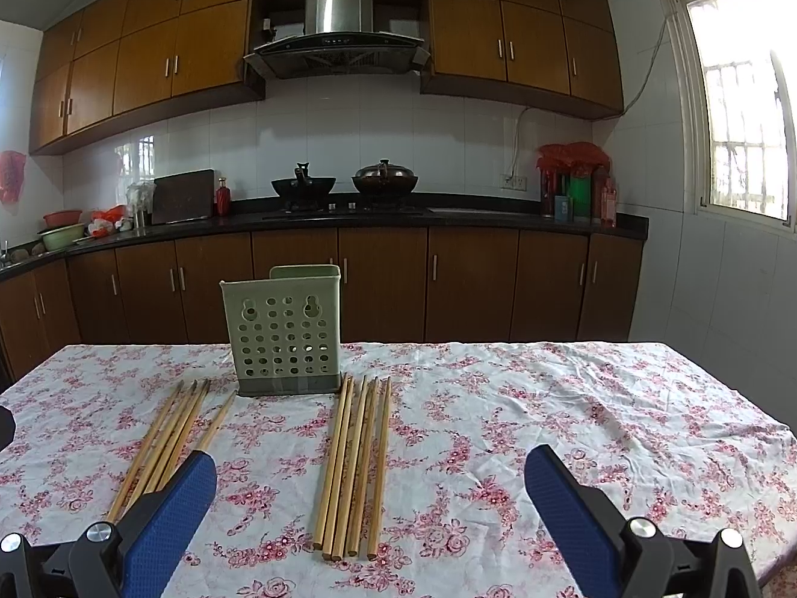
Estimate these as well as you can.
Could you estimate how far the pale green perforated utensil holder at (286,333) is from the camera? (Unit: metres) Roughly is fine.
~0.41 metres

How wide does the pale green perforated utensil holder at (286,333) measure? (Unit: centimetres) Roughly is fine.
~13 centimetres

